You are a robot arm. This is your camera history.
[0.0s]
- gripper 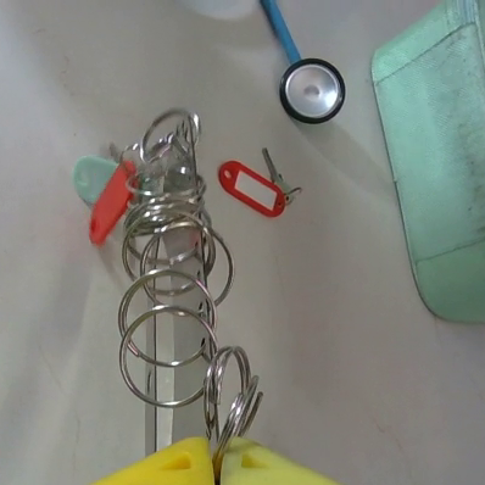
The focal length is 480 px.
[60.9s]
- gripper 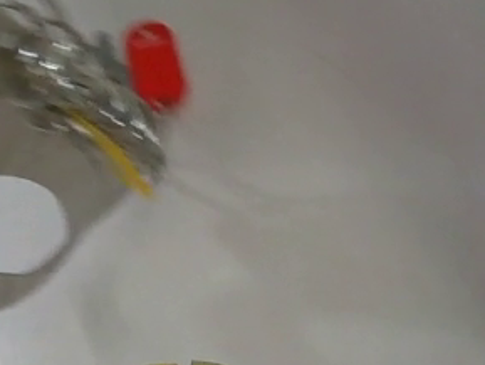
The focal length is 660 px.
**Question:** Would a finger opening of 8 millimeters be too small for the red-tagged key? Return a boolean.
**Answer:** true

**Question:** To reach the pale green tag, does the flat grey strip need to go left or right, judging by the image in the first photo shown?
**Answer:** left

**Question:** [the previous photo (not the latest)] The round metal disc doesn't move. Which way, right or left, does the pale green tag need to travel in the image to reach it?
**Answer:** right

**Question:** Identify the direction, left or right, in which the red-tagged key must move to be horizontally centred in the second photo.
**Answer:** right

